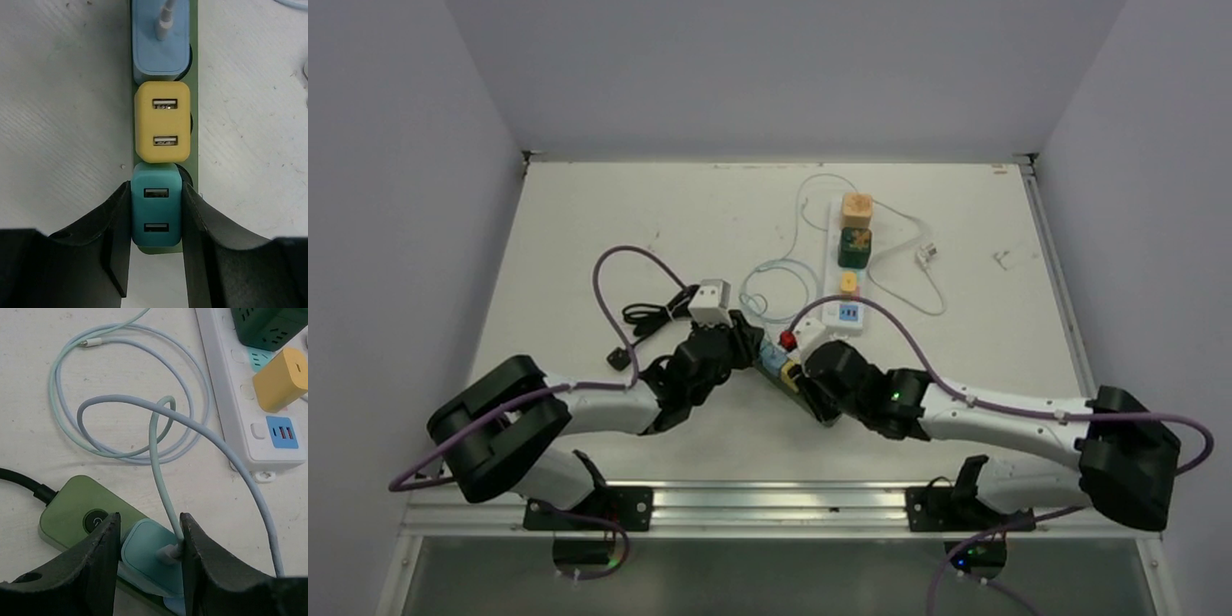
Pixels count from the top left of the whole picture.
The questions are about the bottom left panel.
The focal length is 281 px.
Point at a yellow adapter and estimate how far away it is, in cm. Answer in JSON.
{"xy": [283, 378], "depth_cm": 24.0}
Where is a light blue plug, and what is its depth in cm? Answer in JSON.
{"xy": [149, 561], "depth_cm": 13.7}
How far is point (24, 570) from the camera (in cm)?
17.5
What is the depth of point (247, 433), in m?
0.250
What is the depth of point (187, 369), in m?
0.285
